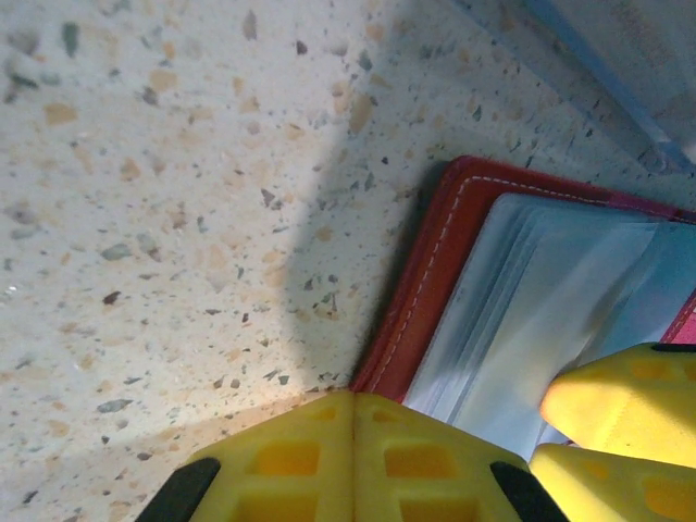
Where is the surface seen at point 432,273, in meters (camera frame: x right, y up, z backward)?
(0.016, -0.002, -0.080)

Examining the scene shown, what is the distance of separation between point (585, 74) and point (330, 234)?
0.06 metres

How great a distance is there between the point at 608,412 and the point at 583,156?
0.245 ft

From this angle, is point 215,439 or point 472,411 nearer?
point 215,439

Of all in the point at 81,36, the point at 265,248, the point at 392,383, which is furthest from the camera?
the point at 392,383

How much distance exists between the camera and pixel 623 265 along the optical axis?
0.400 feet

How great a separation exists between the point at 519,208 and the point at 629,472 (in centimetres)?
6.4

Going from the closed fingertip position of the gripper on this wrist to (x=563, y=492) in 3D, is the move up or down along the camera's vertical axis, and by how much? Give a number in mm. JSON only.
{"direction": "down", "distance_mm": 19}

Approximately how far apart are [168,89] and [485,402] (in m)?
0.10

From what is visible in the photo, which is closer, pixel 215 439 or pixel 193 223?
pixel 193 223

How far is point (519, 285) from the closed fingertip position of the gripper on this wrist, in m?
0.05

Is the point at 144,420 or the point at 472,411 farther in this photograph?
the point at 472,411

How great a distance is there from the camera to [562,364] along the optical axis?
0.13m

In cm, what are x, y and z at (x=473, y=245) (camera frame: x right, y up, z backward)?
(2.4, 0.3, -8.2)

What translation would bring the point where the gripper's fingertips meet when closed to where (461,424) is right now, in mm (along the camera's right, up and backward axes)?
(28, -8, -15)

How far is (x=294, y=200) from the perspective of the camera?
6.5 cm

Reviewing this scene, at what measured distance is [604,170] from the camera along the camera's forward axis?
105mm

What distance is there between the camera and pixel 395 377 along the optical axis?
9.0cm

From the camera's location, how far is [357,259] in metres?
0.08

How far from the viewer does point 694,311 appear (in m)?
0.18

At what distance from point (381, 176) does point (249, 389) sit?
0.05 metres

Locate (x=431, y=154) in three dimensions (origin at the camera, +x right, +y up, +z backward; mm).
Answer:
(15, 18, -74)

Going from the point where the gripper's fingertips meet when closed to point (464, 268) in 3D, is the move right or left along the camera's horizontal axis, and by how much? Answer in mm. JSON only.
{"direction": "right", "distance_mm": 22}

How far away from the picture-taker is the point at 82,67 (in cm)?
4.4

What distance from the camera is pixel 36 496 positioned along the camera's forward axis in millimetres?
67

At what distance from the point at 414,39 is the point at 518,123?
0.03m

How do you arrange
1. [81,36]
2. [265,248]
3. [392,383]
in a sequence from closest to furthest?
[81,36] → [265,248] → [392,383]
